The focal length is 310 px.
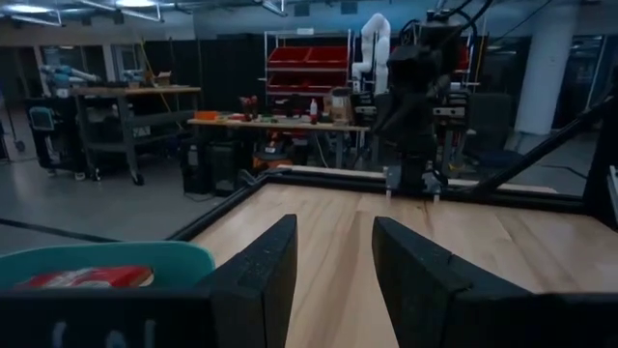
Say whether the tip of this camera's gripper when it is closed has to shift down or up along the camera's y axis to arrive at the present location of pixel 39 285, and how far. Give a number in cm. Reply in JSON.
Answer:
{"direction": "down", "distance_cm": 6.7}

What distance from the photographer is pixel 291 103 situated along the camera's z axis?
328.6 centimetres

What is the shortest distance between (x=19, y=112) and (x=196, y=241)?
557.1cm

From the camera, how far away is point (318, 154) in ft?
10.574

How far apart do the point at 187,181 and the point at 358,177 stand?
267.0cm

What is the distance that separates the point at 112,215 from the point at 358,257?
2772 mm

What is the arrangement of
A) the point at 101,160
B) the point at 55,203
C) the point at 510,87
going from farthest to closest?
the point at 510,87 → the point at 101,160 → the point at 55,203

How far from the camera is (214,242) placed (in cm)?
51.8

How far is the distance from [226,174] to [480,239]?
268.9cm

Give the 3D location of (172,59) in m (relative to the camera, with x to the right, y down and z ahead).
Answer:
(-1.966, -1.662, 4.401)

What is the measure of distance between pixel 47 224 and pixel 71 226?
0.203 metres

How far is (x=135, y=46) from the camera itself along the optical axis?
4700 mm

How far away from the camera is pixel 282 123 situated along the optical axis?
2931 millimetres

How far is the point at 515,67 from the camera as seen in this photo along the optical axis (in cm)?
405.1

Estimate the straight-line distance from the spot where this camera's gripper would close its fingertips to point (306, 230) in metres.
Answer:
0.459

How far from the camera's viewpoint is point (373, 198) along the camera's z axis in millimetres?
716

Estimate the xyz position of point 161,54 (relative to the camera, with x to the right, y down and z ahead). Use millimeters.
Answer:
(-2157, -1764, 4481)

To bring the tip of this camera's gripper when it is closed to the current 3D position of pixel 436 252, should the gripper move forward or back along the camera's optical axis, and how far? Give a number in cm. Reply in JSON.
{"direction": "back", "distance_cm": 3.4}

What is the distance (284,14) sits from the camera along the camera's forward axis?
4543 millimetres

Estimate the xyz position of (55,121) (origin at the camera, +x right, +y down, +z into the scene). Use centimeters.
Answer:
(-274.0, -59.5, 331.3)

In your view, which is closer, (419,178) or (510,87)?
(419,178)

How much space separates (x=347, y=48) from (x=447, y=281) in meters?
3.682

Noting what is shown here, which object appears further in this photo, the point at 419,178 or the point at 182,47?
the point at 182,47

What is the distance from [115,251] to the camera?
28.1 cm

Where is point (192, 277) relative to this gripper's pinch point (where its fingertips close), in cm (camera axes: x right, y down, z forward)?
(-11.1, 6.7, 15.5)

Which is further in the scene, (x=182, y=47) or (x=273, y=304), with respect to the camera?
(x=182, y=47)

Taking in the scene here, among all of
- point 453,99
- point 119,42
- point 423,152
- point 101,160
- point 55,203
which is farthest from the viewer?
point 119,42
